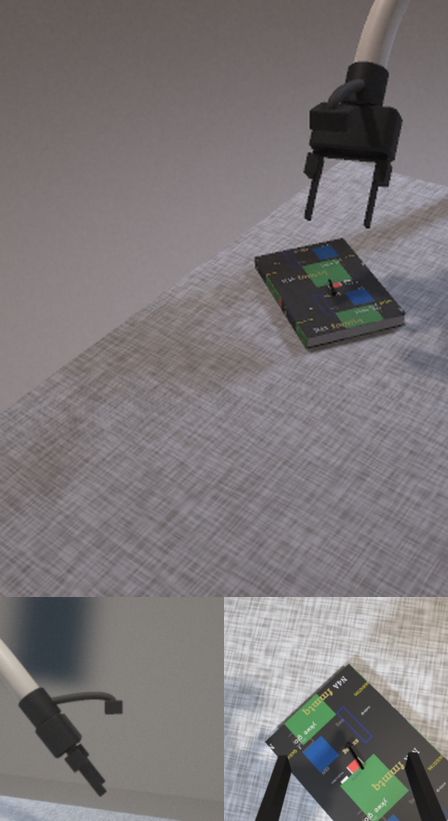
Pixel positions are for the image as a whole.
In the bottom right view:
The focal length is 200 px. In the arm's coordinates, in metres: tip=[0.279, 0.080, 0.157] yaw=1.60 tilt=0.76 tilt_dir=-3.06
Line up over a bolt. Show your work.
Bolt: at (354, 755)
Going straight down, the gripper lands at: (352, 756)
Gap right in the image ≈ 0.003 m
Gap up in the image ≈ 0.001 m
Image right, in the arm's axes = (cos(yaw), sin(yaw)) = (cos(1.60), sin(1.60)) = (-0.029, 1.000)
Image up, in the arm's axes = (-sin(yaw), cos(yaw)) = (-1.000, -0.029)
Move = gap right × image right + gap up × image up = 0.003 × (-0.029, 1.000) + 0.001 × (-1.000, -0.029) = (-0.001, 0.003) m
Goal = tip + move = (0.279, 0.080) + (-0.001, 0.003) = (0.278, 0.083) m
Distance to move = √((-0.001)² + 0.003²) = 0.003 m
Lined up to begin with (within 0.02 m)? 0.003 < 0.02, so yes
